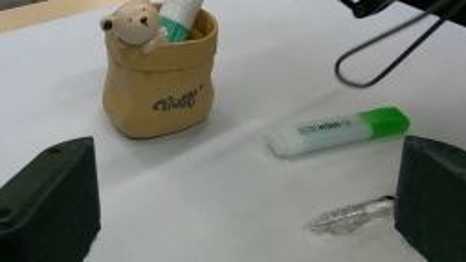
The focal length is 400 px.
Pulling the tan pouch-shaped holder at x=160, y=83 to centre it in the picture: is the trailing edge its right or left side?
=> left
Measured horizontally, which side edge of the photo is a shorter distance from the tan pouch-shaped holder at x=160, y=83: left or right?
=> left
